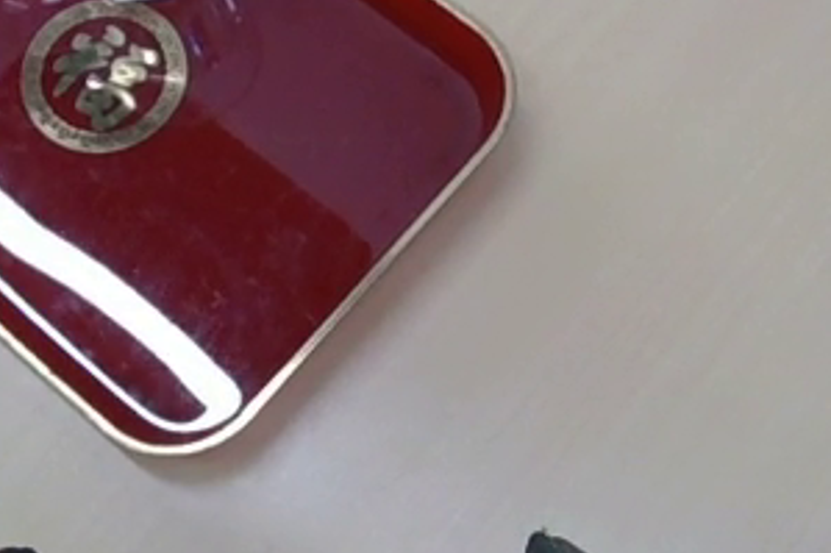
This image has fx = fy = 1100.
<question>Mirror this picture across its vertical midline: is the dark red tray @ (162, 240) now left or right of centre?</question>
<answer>right</answer>
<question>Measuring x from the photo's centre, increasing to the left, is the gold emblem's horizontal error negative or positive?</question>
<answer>positive</answer>
